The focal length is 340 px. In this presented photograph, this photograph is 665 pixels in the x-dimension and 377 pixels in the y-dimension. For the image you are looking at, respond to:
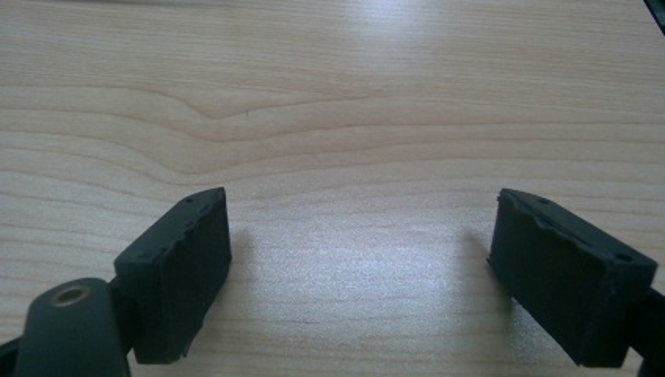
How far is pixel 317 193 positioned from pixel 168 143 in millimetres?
59

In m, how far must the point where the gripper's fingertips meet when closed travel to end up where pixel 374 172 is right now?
0.016

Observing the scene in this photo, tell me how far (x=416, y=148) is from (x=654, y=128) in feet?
0.304

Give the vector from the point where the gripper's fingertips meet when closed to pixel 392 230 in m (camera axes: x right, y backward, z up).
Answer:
(0.011, 0.003, -0.007)

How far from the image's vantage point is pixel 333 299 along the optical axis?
3.92 inches

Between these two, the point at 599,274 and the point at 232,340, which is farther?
the point at 232,340

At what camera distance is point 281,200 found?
11.5 cm

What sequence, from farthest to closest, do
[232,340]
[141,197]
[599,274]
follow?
[141,197] > [232,340] > [599,274]

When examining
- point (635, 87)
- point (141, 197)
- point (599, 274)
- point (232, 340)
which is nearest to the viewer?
point (599, 274)

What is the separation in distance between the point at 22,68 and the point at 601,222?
0.755 feet

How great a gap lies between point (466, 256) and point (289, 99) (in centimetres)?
8.7

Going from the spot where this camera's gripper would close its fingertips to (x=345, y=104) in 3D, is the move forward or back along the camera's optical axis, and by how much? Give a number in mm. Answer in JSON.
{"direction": "forward", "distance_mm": 22}

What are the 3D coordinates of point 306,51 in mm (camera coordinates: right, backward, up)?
(-11, -149, 60)

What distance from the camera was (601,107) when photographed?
0.439ft

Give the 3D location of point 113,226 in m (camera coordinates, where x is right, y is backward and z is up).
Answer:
(-0.071, -0.110, -0.013)

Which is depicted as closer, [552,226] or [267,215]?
[552,226]

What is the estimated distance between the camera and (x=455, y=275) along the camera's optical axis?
0.103 m

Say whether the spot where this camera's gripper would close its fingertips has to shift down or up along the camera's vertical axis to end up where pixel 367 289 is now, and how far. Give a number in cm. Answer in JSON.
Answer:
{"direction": "down", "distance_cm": 2.3}

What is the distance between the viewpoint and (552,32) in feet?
0.511

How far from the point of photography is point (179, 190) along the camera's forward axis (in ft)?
0.382

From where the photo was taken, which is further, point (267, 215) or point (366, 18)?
point (366, 18)

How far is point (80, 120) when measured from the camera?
0.131 m

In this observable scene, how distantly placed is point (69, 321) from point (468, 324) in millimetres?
92

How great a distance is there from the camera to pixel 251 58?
0.482ft

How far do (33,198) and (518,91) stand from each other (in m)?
0.184

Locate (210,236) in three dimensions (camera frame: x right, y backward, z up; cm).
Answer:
(-2.8, -7.9, -1.1)

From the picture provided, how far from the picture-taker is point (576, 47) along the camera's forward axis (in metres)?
0.151
